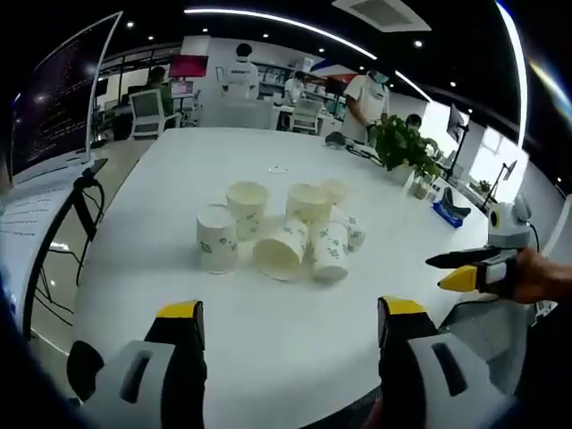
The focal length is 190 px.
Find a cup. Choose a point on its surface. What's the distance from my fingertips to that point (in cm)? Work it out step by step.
Where the fingertips would meet: at (286, 287), depth ≈ 12.4 cm
Cup: at (247, 197), depth ≈ 29.0 cm
Ahead = object depth - fingertip depth = 29.0 - 12.4 = 16.6 cm
Right of the fingertips ≈ -6.4 cm
Down from the fingertips ≈ -7.7 cm
Straight-line distance = √(ahead² + right² + down²) = √(16.6² + (-6.4)² + (-7.7)²) = 19.4 cm
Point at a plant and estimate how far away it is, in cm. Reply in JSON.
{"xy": [399, 145], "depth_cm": 65.8}
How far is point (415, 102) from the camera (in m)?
4.31
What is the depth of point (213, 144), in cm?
69.8
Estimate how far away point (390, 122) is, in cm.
71.1
